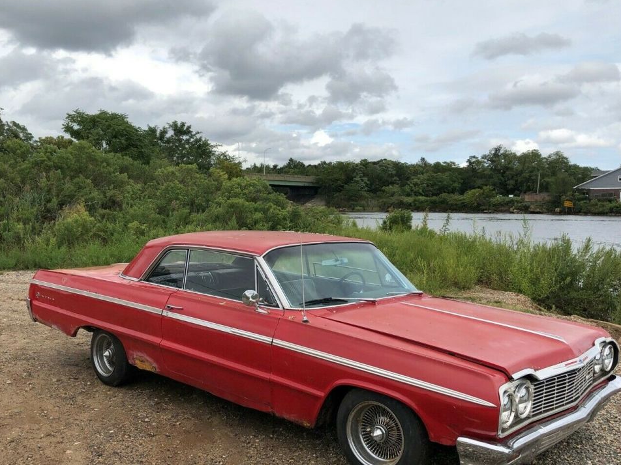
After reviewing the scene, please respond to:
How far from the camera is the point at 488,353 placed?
314 centimetres

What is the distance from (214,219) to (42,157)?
6461 mm

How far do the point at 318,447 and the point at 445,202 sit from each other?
40291 mm

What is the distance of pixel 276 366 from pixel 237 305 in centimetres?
62

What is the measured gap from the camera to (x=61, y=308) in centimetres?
542

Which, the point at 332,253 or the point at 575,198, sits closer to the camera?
the point at 332,253

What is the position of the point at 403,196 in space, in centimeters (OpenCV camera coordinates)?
(671, -262, 4050)

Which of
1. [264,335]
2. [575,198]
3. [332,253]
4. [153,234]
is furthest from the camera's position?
[575,198]

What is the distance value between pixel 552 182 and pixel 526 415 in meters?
54.2

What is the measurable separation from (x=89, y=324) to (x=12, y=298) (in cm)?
535

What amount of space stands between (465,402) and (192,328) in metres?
2.16

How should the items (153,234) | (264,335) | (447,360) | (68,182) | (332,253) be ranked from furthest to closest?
(68,182) > (153,234) > (332,253) > (264,335) > (447,360)

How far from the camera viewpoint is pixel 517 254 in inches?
472

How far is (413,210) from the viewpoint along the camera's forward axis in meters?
38.6

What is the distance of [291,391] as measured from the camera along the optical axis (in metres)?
3.61

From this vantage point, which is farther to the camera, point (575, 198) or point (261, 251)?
point (575, 198)

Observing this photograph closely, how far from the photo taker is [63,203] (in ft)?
58.4

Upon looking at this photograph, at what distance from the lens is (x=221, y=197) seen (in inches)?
752

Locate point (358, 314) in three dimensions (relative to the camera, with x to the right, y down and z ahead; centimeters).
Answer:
(33, 56, 383)

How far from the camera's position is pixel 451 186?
153ft

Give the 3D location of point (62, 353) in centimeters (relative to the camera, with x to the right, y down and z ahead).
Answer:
(-282, 139, 617)

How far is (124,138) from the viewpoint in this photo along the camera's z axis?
121 ft

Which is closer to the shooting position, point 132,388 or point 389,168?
point 132,388
